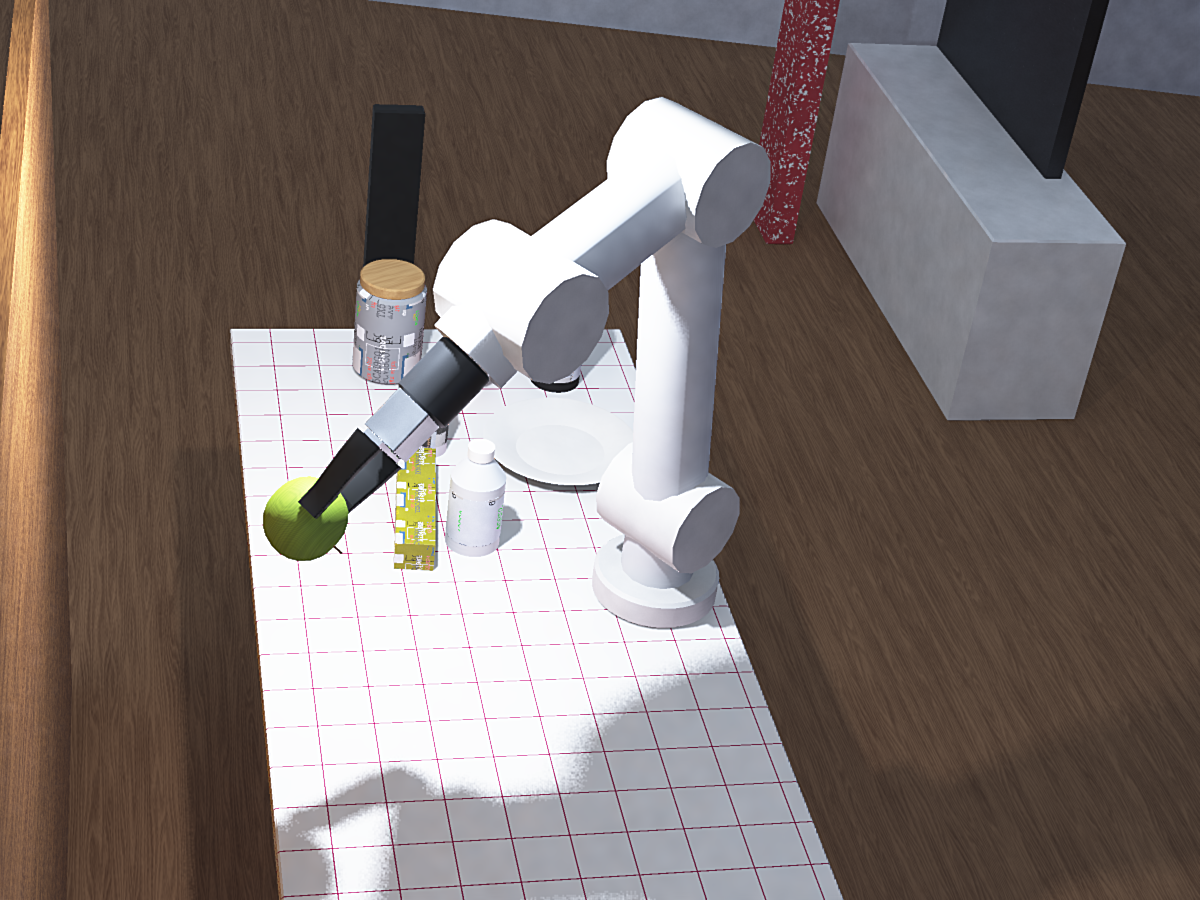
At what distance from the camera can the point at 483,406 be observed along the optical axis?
256.9 centimetres

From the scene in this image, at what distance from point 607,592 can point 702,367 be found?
0.313 m

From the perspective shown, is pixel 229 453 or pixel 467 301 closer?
pixel 467 301

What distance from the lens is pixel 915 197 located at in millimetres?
4002

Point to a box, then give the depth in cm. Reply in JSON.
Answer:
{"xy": [416, 512], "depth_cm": 229.8}

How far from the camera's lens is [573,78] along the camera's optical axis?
16.435 ft

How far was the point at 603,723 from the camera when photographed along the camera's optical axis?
6.864 ft

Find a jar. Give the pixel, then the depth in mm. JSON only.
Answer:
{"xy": [389, 320], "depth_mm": 2524}

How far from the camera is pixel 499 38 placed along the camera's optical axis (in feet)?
16.947

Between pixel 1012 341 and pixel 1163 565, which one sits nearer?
pixel 1163 565

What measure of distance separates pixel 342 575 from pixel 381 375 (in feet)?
1.311

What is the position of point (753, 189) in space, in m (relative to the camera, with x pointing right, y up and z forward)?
(0.148, 0.252, 1.945)

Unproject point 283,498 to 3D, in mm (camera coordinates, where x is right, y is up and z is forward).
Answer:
(-278, -43, 1771)

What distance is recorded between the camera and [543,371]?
1.793 metres

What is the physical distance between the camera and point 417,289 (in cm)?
252.3

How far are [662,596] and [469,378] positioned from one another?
525mm

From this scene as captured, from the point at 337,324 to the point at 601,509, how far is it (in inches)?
69.62

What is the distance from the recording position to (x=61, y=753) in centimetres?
249.7

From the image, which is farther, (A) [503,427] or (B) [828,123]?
(B) [828,123]
